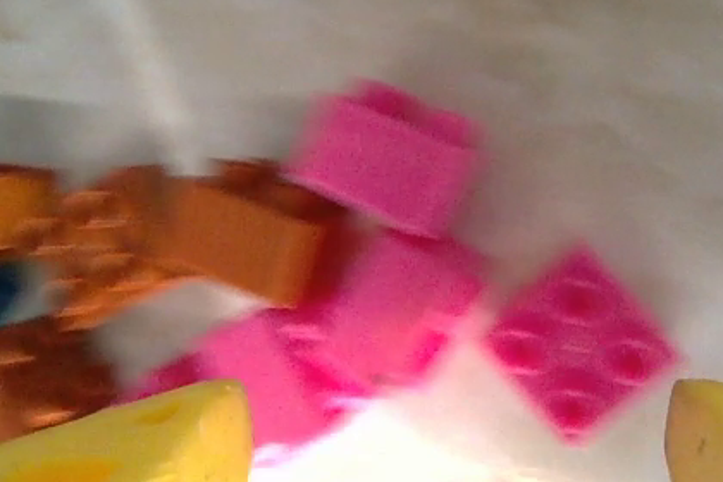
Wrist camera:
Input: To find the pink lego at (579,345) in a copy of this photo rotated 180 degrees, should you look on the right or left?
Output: left
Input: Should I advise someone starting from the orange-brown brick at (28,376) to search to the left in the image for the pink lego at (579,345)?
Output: no
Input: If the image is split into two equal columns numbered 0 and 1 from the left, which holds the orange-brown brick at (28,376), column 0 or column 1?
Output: column 0
